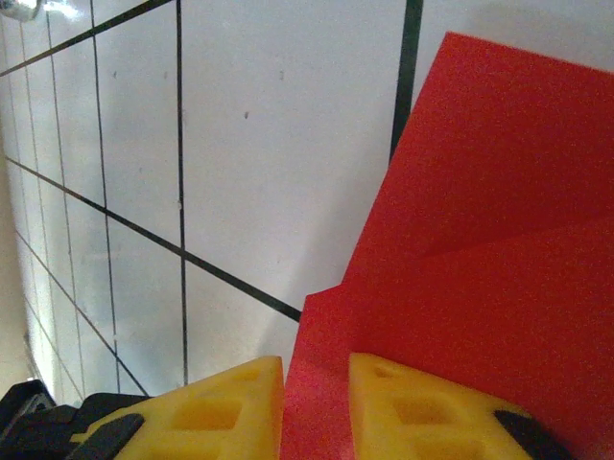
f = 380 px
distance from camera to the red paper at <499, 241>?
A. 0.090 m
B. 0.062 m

B

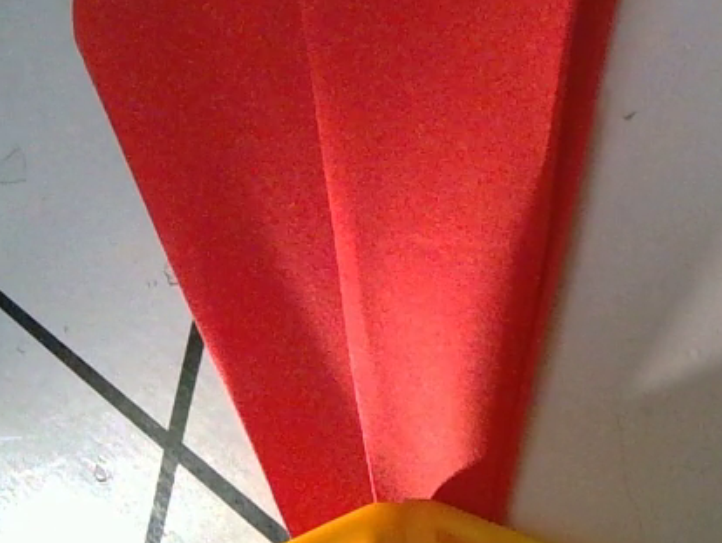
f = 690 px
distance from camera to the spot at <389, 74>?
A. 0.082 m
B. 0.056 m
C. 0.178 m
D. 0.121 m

A

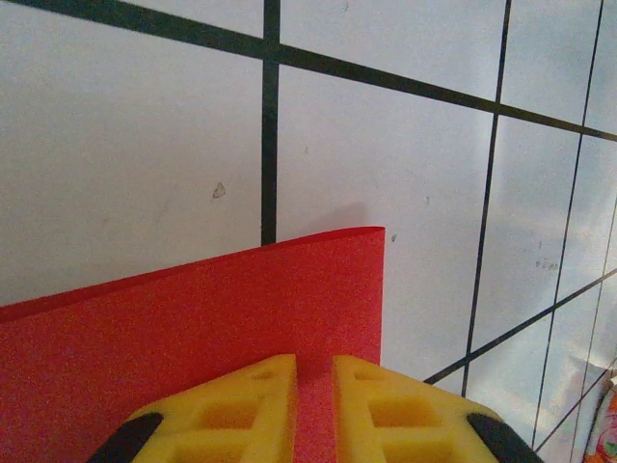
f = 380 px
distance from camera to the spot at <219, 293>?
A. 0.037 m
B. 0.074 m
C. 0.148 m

B

